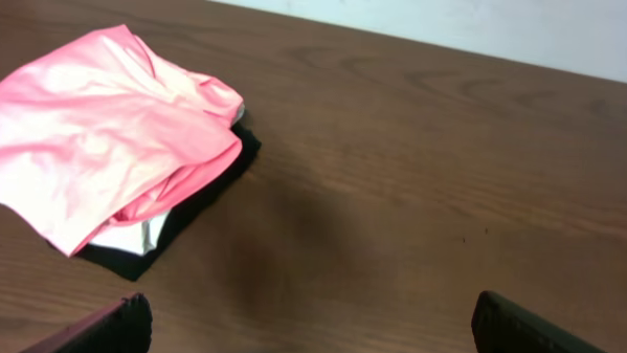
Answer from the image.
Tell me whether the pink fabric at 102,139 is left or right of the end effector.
Confirmed: left.
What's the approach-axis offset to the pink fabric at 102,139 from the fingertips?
Around 215 millimetres forward.
